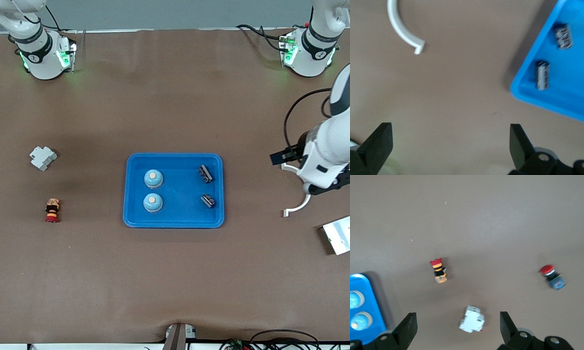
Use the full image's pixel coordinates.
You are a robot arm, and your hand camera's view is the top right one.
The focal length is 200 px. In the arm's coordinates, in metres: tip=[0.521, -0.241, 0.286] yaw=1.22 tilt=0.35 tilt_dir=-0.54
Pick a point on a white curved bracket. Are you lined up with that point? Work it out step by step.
White curved bracket: pixel (393, 4)
Spot straight below the gripper: (467, 31)
Error right in the picture: about -0.146 m
Error up in the picture: about 0.062 m
Picture right, in the arm's axes = (cos(yaw), sin(yaw)) = (cos(1.22), sin(1.22)) = (0.344, 0.939)
Picture up, in the arm's axes = (-sin(yaw), cos(yaw)) = (-0.939, 0.344)
Move = error right * picture right + error up * picture up = -0.146 * (0.344, 0.939) + 0.062 * (-0.939, 0.344) = (-0.108, -0.116) m
Target = tip + move = (0.521, -0.241) + (-0.108, -0.116) = (0.413, -0.357) m
Distance to move = sqrt((-0.108)^2 + (-0.116)^2) = 0.158 m
Lined up (within 0.02 m)? 0.158 >= 0.02, so no
